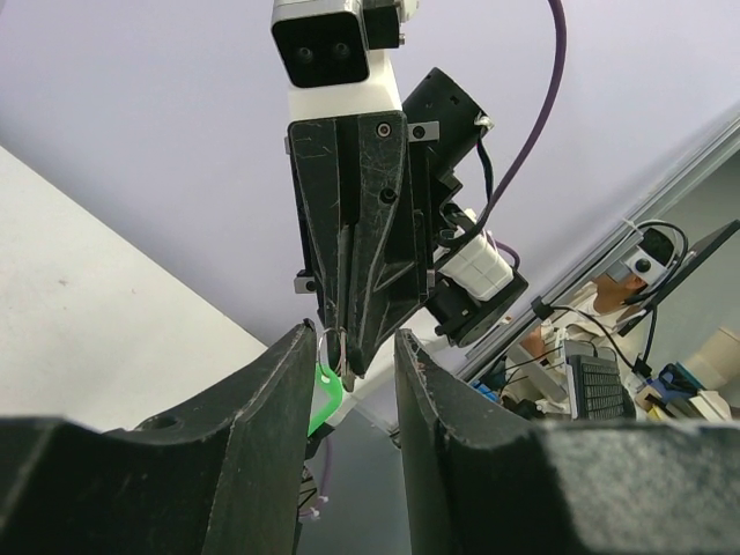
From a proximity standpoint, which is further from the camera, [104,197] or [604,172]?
[104,197]

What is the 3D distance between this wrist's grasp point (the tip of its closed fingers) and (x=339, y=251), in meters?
0.062

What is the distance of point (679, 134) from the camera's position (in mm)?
711

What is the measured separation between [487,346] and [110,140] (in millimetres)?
782

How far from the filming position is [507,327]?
835 mm

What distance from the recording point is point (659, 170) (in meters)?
0.732

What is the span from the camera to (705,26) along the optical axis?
2.160ft

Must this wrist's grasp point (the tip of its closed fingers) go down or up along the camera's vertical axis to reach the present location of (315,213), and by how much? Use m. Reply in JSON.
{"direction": "up", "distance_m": 0.049}

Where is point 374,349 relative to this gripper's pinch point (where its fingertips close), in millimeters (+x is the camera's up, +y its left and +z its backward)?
(-11, -8, -43)

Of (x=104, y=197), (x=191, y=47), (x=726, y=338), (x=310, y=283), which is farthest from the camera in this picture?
(x=726, y=338)

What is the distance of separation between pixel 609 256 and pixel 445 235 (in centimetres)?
53.1

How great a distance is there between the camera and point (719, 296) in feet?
8.854

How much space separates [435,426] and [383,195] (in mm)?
152

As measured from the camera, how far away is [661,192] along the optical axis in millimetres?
715

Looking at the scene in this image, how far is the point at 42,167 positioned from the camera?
837 millimetres

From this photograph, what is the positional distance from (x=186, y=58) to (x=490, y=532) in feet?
2.848

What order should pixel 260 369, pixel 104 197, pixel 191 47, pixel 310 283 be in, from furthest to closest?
pixel 104 197
pixel 191 47
pixel 310 283
pixel 260 369

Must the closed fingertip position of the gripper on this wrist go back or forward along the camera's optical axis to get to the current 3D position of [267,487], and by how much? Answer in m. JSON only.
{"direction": "back", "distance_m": 0.066}

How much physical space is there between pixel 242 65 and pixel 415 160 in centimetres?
62.7

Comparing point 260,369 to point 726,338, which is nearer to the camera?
point 260,369

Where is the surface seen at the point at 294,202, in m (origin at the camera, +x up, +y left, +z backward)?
(0.143, 0.131, -0.816)

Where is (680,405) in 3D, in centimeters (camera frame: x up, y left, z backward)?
(-68.7, -175.5, -251.9)

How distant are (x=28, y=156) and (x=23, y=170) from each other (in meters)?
0.086

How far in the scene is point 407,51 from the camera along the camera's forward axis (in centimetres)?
71.1

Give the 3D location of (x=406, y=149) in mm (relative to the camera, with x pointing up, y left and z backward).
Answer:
(63, -19, -217)

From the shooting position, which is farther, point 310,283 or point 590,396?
point 590,396

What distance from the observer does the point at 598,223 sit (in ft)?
2.529
